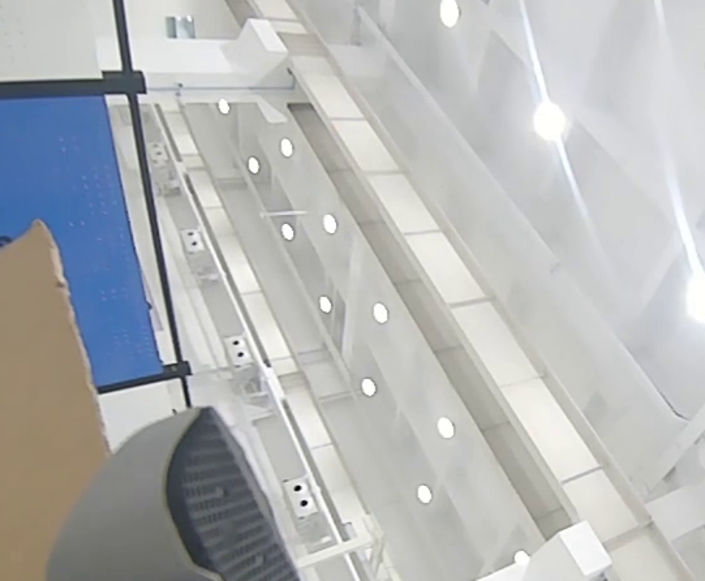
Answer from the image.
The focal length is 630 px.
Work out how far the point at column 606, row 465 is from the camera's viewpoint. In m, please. 3.931 metres
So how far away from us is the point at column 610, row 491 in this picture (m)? 3.794 metres
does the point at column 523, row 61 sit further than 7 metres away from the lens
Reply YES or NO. NO
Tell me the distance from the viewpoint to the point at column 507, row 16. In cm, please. 433.7 centimetres
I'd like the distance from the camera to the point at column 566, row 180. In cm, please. 406.5 centimetres
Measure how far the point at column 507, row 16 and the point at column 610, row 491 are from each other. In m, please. 3.211 metres
